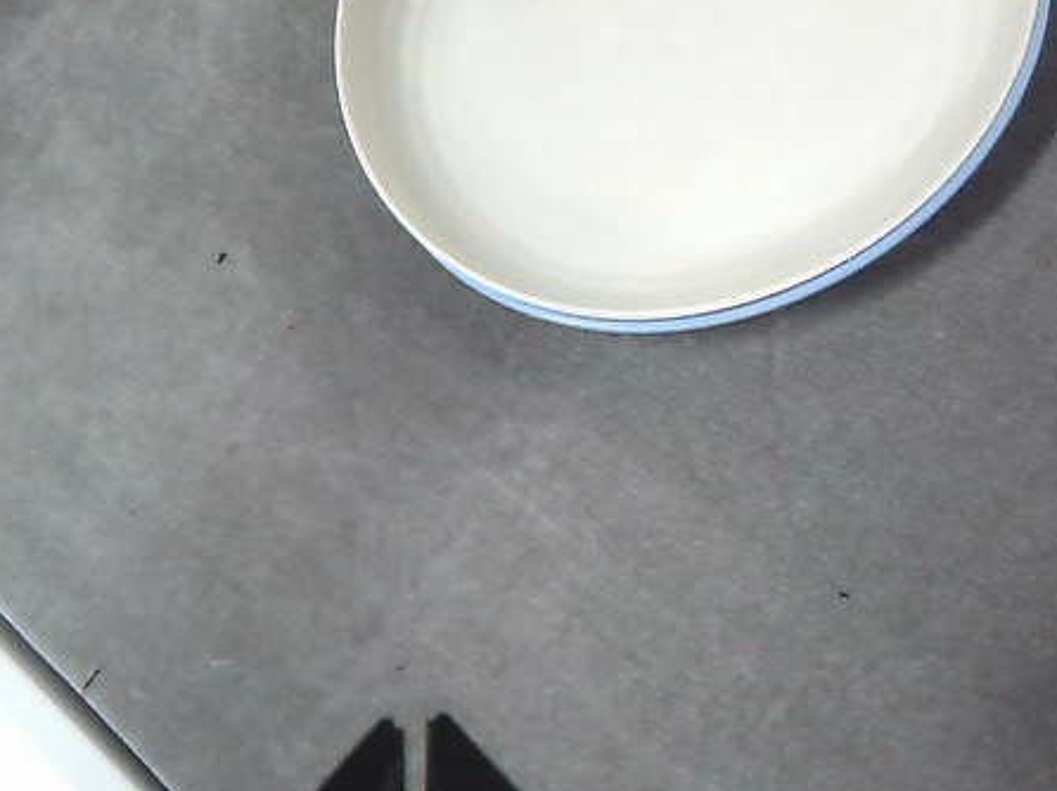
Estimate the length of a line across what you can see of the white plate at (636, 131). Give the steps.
True size ≈ 18.7 cm
Opposite edges: (349, 131), (998, 131)
Size in pixels = 998 - 349 = 649 px
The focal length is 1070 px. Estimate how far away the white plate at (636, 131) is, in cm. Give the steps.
Depth = focal length × true size / size in pixels = 1070 × 18.7 / 649 = 30.8 cm
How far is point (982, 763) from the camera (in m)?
0.272
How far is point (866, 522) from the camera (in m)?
0.293
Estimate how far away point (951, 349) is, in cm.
29.6
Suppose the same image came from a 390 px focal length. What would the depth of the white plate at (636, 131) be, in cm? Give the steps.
Depth = focal length × true size / size in pixels = 390 × 18.7 / 649 = 11.2 cm
